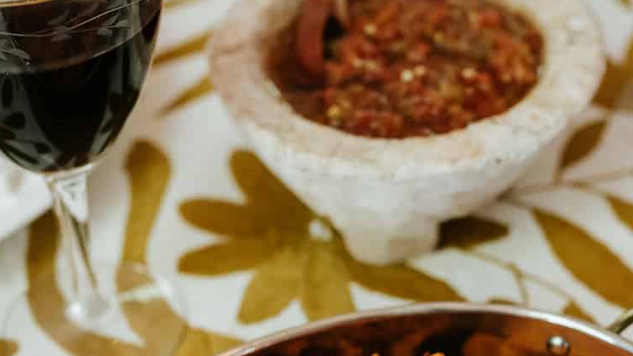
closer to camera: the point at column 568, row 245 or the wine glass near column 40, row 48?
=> the wine glass near column 40, row 48
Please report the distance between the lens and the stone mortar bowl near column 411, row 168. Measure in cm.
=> 59.3cm
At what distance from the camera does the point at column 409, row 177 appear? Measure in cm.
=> 59.4cm
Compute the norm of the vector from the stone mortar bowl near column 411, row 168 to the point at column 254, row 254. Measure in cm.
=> 10.5cm
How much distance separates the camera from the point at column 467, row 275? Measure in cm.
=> 66.4cm
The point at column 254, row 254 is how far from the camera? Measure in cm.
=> 67.9cm
